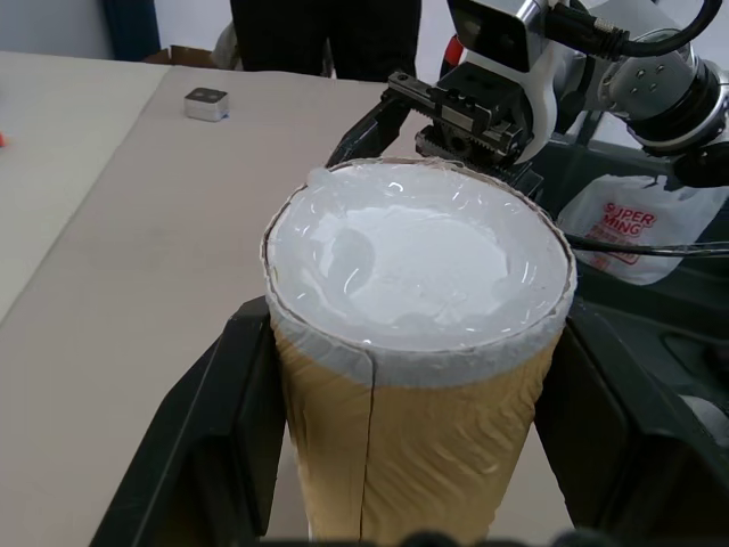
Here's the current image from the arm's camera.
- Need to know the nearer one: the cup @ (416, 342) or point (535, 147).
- That would be the cup @ (416, 342).
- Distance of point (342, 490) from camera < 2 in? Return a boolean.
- false
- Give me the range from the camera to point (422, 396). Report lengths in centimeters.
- Depth: 6.2 cm.
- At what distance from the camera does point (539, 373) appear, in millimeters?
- The camera is 72 mm from point (539, 373).
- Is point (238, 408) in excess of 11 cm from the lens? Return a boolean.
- false
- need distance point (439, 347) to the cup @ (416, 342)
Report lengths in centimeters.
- Close to 0.3 cm.
